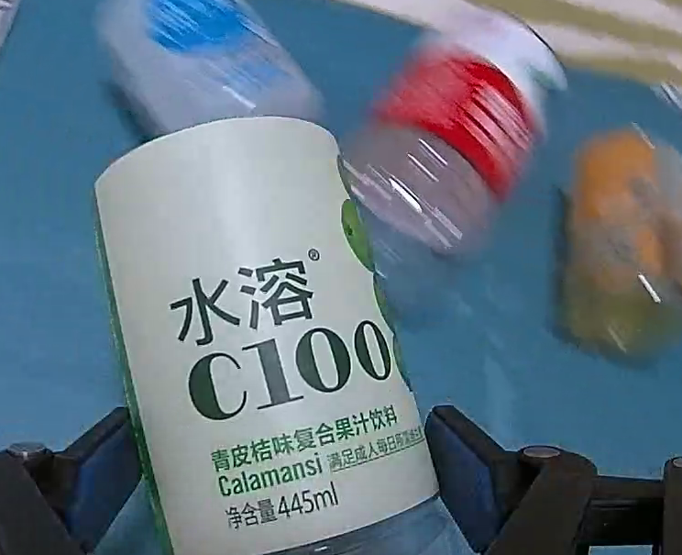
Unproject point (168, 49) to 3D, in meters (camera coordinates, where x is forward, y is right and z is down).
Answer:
(0.222, -0.059, -0.080)

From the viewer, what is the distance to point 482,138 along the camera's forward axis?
0.24 meters

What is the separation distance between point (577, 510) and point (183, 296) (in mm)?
79

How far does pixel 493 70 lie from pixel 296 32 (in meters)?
0.11

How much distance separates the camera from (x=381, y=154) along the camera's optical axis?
0.769ft

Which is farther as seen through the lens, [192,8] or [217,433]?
[192,8]

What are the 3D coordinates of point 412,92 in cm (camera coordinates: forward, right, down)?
(24.6, 2.7, -6.8)

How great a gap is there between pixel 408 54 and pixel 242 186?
22.7cm

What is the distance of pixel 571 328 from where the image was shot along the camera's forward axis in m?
0.28

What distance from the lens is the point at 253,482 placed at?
0.12 m

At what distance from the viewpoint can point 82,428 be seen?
21.6cm

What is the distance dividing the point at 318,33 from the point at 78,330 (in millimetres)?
187

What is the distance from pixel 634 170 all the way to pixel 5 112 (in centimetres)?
26.3

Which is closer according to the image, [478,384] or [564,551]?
[564,551]

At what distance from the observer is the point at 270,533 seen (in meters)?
0.12

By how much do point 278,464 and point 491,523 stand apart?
3.9 centimetres

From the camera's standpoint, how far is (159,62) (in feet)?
0.73

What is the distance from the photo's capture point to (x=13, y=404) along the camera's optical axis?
0.694 feet

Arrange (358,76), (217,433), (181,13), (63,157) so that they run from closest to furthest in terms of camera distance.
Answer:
(217,433), (181,13), (63,157), (358,76)

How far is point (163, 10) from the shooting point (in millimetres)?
225

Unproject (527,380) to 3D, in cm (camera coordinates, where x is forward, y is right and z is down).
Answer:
(27.5, 7.8, 4.3)

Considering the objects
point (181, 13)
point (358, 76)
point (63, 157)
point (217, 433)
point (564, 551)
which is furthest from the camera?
point (358, 76)

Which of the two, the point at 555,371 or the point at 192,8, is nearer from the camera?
the point at 192,8
